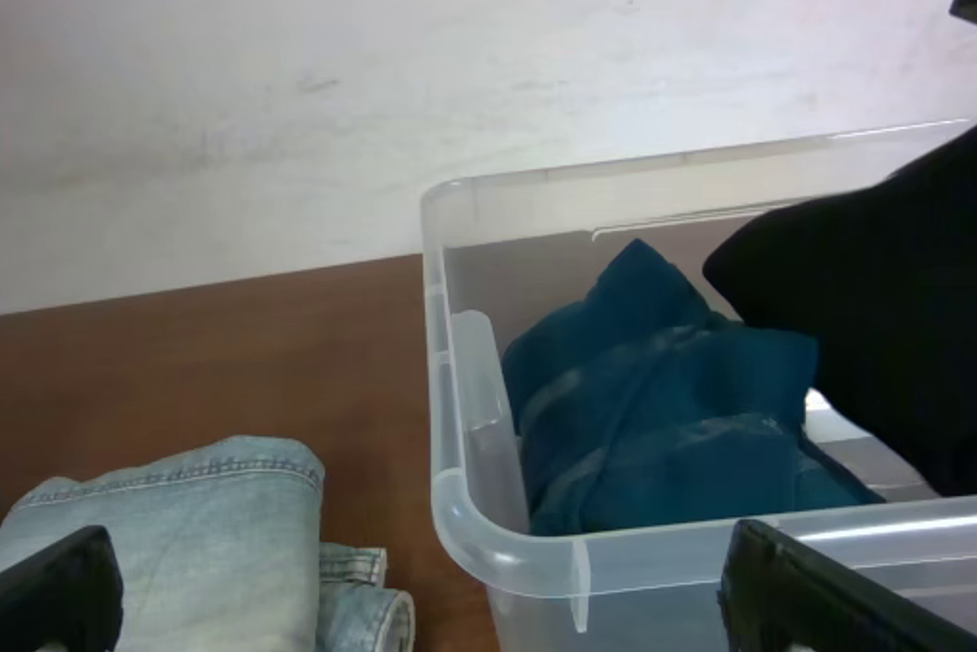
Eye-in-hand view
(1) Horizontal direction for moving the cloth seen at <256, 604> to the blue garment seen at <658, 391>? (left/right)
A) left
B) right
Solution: B)
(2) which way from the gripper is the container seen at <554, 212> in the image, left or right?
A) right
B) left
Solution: A)
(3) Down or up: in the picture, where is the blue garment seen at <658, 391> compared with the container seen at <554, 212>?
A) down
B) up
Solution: A)
